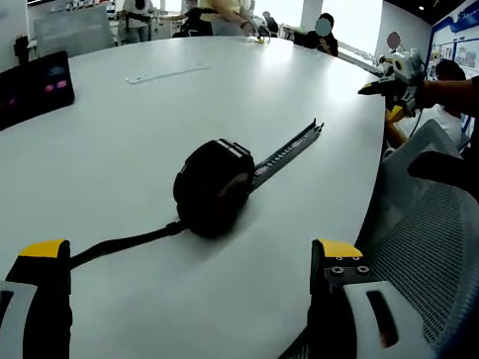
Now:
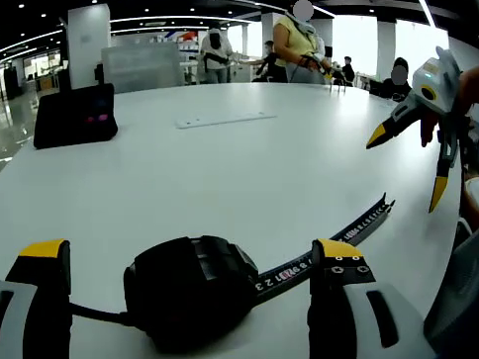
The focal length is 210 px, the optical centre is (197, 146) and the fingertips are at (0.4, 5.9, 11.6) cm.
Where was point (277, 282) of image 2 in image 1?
[257, 176]
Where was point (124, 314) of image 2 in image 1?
[170, 226]
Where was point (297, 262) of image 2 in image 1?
[265, 163]
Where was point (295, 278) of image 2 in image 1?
[267, 172]
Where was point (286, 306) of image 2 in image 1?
[269, 190]
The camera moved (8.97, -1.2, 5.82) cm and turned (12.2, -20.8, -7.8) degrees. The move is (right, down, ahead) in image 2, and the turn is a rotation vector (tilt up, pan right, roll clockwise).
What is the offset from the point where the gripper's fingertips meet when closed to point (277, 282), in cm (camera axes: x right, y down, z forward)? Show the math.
Same point in image 1: (257, 176)
Lens distortion: too large to triangulate
Depth ≈ 14.6 cm
Right of the camera ≈ 7.0 cm
Down from the camera ≈ 11.9 cm
From the fingertips = (right, down, depth) - fingertips = (7.0, 11.9, 14.6) - (0.4, 5.9, 11.6) = (6.6, 6.0, 3.0) cm
Between the fingers? no
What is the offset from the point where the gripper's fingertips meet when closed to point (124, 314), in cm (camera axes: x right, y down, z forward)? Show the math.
Same point in image 1: (170, 226)
Lens distortion: too large to triangulate
Depth ≈ 12.2 cm
Right of the camera ≈ -6.0 cm
Down from the camera ≈ 13.7 cm
From the fingertips = (right, down, depth) - fingertips = (-6.0, 13.7, 12.2) - (0.4, 5.9, 11.6) = (-6.4, 7.8, 0.6) cm
Between the fingers? no
